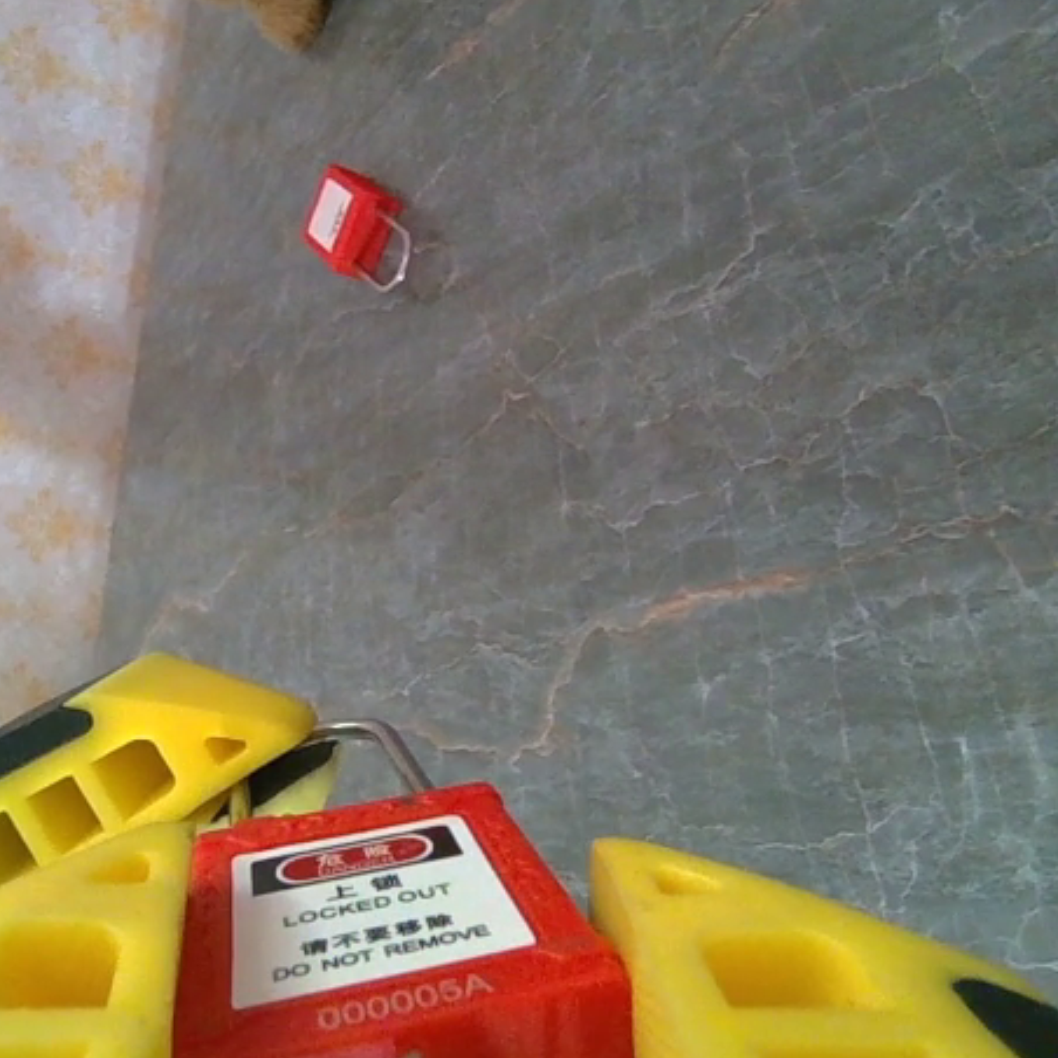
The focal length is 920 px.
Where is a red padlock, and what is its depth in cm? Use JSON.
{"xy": [352, 225], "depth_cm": 40.2}
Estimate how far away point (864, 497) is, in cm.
22.0
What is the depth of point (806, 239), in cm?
24.0
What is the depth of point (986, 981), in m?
0.063
